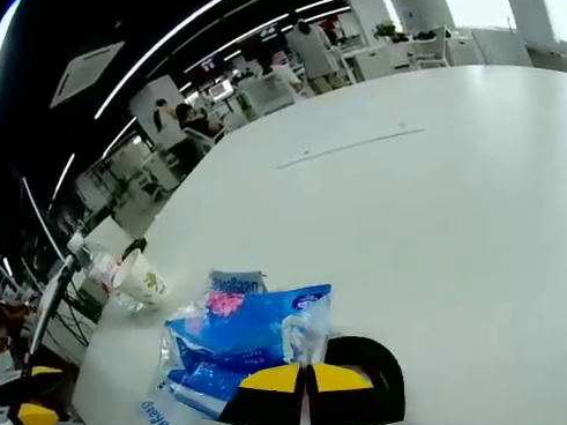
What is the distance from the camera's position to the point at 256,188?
0.471m

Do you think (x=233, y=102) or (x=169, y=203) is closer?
(x=169, y=203)

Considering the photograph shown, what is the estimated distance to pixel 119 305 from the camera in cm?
41.6

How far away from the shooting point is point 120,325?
358 millimetres

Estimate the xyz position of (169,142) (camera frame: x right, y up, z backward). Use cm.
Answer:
(-154.6, 99.0, -297.3)

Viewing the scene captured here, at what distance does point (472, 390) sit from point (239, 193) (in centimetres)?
48.5

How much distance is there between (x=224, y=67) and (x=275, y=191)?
11.253 ft

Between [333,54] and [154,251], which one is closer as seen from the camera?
[154,251]

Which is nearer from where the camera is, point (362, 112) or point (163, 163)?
point (362, 112)

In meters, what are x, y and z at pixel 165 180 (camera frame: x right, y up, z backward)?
(-2.001, 0.594, -3.806)

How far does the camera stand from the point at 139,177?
154.72 inches

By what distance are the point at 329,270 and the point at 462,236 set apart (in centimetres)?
14.1

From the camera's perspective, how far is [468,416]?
79 mm

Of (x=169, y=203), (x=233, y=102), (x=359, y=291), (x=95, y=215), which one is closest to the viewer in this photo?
(x=359, y=291)

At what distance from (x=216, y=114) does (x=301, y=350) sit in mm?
3709

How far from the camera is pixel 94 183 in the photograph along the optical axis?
3.859 m

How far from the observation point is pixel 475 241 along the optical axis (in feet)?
0.578

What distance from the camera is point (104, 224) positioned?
158.5 centimetres

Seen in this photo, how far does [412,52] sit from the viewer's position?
2.236 metres

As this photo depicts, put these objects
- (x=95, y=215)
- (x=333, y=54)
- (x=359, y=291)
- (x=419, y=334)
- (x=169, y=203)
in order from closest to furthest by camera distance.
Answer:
(x=419, y=334)
(x=359, y=291)
(x=169, y=203)
(x=333, y=54)
(x=95, y=215)

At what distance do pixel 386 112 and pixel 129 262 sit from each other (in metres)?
0.596

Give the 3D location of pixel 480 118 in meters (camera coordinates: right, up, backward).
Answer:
(0.361, 0.197, -0.323)

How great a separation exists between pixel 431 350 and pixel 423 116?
44.8 cm
